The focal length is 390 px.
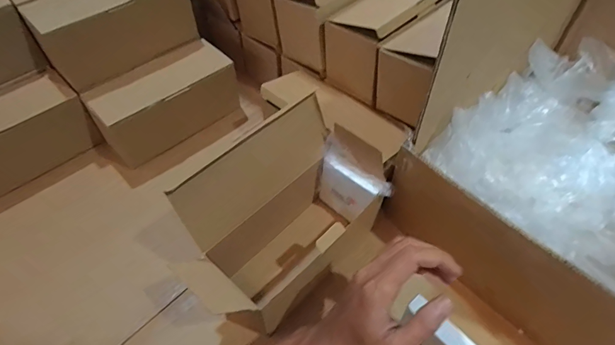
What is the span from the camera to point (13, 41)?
1.938 ft

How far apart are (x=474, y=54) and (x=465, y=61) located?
0.047 feet

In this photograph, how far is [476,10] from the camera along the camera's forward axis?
476mm

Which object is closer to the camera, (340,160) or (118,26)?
(340,160)

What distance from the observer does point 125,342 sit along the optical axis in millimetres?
454

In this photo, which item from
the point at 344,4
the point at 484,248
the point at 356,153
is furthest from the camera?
the point at 344,4

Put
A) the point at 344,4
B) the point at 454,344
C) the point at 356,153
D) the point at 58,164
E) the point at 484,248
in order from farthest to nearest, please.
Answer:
the point at 58,164 → the point at 344,4 → the point at 356,153 → the point at 484,248 → the point at 454,344

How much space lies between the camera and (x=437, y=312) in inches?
12.25

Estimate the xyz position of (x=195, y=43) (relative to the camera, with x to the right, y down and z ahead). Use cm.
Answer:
(-18.9, -21.6, 64.8)

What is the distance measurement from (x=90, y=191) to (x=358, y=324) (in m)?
0.465

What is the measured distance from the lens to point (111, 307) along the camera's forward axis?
482 mm

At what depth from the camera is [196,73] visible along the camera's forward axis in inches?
23.51

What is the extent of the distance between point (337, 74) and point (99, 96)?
35.8 centimetres

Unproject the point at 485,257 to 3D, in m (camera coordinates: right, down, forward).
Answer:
(0.197, 0.094, 0.427)

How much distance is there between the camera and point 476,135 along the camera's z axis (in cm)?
45.3

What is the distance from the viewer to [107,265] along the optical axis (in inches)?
20.57

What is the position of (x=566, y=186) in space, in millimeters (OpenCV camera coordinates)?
(297, 16, 442)

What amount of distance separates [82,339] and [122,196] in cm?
20.1

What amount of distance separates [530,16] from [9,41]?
0.740 meters

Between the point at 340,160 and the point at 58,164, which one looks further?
the point at 58,164

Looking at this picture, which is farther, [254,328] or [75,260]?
[75,260]

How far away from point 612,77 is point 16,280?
2.661 ft

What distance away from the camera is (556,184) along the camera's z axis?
0.442 m
